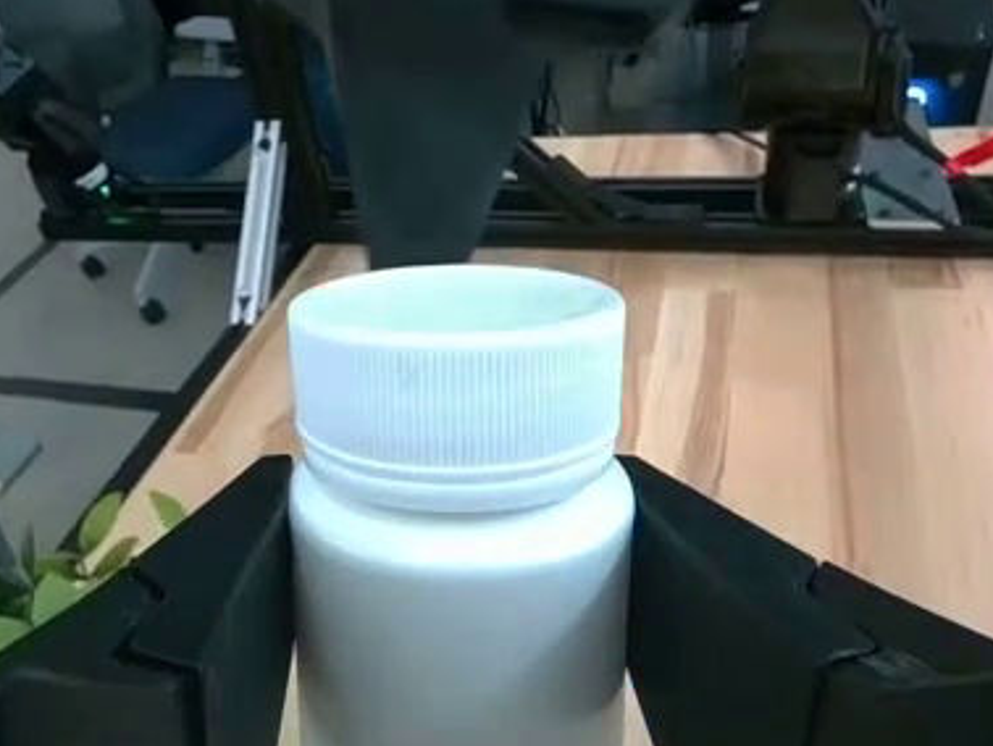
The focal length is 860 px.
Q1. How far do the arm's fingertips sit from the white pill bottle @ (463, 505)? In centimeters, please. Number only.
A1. 3.3

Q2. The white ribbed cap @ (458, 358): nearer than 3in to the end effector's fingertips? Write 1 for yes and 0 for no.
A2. 1

